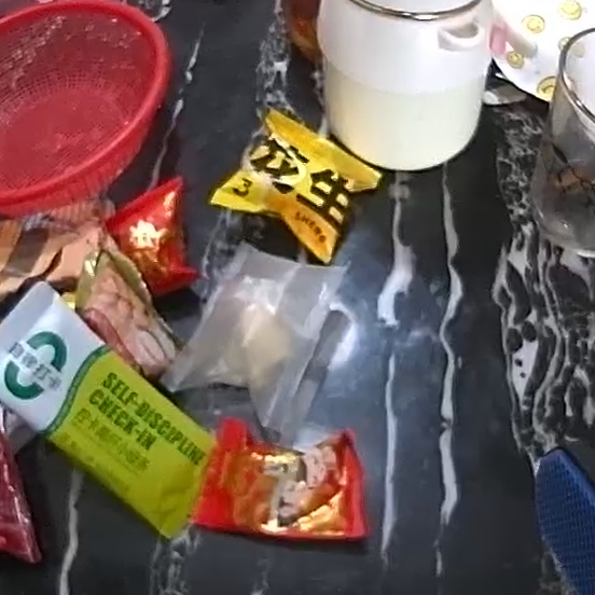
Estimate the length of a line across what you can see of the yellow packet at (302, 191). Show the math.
Real size: about 6.7 cm
Endpoints: (245, 155), (346, 218)
Size in pixels = sqrt((346 - 245)^2 + (218 - 155)^2) = 119 px
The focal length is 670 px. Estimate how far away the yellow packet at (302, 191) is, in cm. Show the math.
Distance from the camera = focal length * real size / size in pixels = 670 * 6.7 / 119 = 37.7 cm
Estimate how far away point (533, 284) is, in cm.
35.1
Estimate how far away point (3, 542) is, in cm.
27.5
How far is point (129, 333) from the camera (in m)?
0.30
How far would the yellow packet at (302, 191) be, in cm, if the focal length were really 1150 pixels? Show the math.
Distance from the camera = focal length * real size / size in pixels = 1150 * 6.7 / 119 = 64.7 cm
